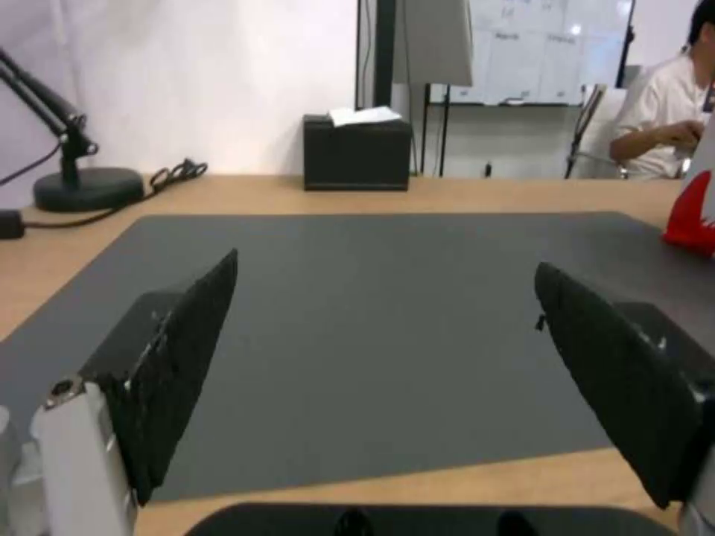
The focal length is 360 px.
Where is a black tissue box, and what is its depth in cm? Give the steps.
Position in the image: (356, 151)
Edge pixels: (302, 149), (410, 149)
Apparent size = 410 - 302 = 108 px
Real size ~ 19.6 cm
Depth = focal length * real size / apparent size = 360 * 19.6 / 108 = 65.3 cm
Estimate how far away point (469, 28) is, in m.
1.587
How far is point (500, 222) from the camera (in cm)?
55.5
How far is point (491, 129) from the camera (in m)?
2.888
